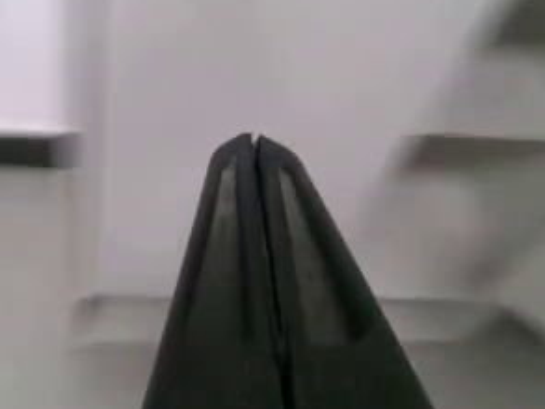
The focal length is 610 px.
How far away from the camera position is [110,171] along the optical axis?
452mm

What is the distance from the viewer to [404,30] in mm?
424

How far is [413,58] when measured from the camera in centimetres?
44.5

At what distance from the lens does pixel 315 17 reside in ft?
1.300

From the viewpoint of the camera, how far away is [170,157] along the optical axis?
0.457 metres

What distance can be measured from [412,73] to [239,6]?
149 millimetres

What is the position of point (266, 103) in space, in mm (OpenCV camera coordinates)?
(-6, -73, 439)

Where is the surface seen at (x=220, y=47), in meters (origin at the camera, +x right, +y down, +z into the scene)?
(-0.035, -0.103, 0.393)

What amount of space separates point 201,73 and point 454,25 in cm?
17.8

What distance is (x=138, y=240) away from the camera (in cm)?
52.2

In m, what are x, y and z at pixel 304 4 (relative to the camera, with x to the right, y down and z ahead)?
(0.019, -0.127, 0.387)

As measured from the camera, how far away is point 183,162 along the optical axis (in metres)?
0.463

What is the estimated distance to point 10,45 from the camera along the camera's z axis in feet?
2.187

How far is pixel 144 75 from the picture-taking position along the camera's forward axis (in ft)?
1.291
